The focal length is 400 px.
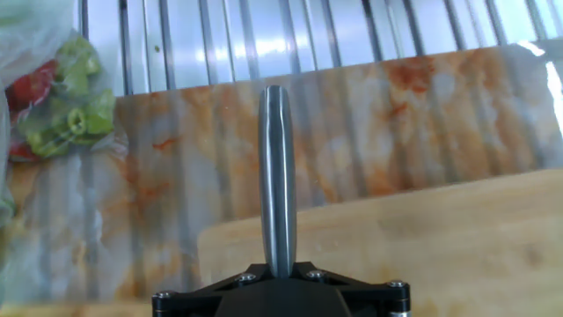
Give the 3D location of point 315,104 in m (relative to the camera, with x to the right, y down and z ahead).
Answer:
(0.029, -0.057, 0.375)

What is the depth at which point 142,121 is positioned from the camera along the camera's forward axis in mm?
372

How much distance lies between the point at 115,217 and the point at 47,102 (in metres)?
0.12

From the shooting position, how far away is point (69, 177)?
0.36 m

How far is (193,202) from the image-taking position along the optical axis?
13.94 inches

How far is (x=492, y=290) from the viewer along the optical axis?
31.7 centimetres

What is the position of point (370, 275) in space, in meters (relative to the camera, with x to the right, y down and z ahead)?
(0.069, 0.089, 0.321)

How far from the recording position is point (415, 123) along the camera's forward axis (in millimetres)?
369

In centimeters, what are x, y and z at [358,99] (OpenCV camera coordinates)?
(6.9, -6.2, 37.6)

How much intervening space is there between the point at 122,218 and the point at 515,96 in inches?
14.83

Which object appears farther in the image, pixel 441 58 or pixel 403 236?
pixel 441 58

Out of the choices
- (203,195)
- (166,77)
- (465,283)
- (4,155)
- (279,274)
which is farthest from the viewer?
(166,77)

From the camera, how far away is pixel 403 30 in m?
0.39

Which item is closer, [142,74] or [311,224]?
[311,224]

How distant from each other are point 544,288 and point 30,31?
43.8cm

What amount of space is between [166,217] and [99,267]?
0.227ft

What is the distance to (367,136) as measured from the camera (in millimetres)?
366

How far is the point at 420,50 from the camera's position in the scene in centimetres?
38.8

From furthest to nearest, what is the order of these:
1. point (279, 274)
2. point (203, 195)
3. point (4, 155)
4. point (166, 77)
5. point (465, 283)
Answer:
1. point (166, 77)
2. point (203, 195)
3. point (465, 283)
4. point (4, 155)
5. point (279, 274)

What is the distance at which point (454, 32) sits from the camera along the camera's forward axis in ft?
1.29

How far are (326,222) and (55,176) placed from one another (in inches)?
9.72

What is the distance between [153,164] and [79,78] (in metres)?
0.10

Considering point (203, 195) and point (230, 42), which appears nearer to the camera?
point (203, 195)
